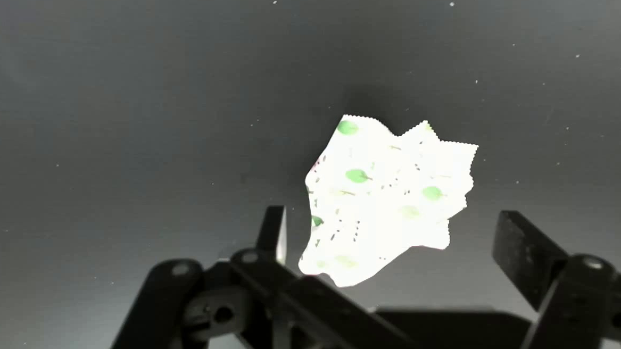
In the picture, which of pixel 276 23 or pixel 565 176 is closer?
pixel 276 23

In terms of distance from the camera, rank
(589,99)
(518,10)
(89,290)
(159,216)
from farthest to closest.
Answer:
(89,290) → (159,216) → (589,99) → (518,10)

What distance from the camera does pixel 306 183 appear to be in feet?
1.143

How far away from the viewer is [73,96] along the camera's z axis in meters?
0.318

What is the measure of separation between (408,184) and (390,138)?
42 mm

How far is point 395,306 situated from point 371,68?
27.0cm

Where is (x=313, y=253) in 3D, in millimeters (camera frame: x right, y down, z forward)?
(3, 73, 360)

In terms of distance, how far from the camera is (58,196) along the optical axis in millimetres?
373

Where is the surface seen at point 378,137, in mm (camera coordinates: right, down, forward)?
(56, -31, 322)

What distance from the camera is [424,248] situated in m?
0.386

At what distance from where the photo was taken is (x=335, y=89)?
0.305 meters

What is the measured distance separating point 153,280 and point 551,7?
29.9 centimetres

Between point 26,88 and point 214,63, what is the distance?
155 mm

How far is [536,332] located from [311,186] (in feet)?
0.896

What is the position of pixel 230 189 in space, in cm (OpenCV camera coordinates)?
(-7.4, 1.4, 35.9)

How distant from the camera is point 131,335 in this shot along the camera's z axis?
8.5 centimetres

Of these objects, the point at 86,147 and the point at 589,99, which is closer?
the point at 589,99

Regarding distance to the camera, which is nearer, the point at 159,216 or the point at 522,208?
the point at 522,208

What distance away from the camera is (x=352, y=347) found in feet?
0.239

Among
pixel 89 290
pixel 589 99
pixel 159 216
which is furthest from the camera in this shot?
pixel 89 290

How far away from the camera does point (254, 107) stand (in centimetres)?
31.6

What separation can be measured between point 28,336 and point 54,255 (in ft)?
0.529

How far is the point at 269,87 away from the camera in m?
0.306
